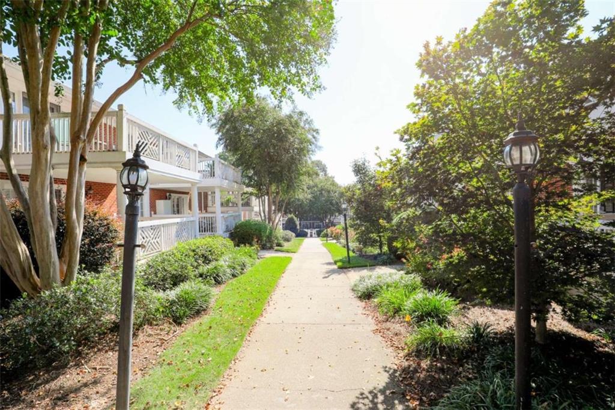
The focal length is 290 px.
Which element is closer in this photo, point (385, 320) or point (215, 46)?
point (385, 320)

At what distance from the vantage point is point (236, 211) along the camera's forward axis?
22.9 meters

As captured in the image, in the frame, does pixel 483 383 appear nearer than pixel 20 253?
Yes

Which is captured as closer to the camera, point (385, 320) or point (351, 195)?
point (385, 320)

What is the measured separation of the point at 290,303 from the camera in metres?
7.30

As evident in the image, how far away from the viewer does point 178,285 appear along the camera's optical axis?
24.7ft

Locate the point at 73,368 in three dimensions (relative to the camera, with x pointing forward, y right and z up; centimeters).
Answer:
(412, -327, -228)

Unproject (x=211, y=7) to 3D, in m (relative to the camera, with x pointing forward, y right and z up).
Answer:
(6.17, -2.02, 4.13)

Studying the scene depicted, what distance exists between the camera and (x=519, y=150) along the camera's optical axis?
9.05 ft

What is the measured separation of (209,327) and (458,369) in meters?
4.10

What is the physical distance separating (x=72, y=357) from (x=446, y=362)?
214 inches

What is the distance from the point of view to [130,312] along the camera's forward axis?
118 inches

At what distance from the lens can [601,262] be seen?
11.5ft

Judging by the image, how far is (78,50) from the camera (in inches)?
202

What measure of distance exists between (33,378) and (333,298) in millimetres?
5753

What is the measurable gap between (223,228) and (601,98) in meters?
15.6

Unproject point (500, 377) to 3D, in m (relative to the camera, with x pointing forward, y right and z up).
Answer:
(3.43, 2.25, -2.00)

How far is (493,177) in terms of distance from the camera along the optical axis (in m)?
4.09

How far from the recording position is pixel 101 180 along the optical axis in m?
11.8

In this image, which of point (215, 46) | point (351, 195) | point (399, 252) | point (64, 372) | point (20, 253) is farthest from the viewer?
point (351, 195)

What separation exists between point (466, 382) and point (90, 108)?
7.36 m

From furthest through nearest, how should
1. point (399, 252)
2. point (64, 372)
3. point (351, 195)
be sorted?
point (351, 195)
point (399, 252)
point (64, 372)

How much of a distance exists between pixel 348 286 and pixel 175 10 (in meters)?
8.50
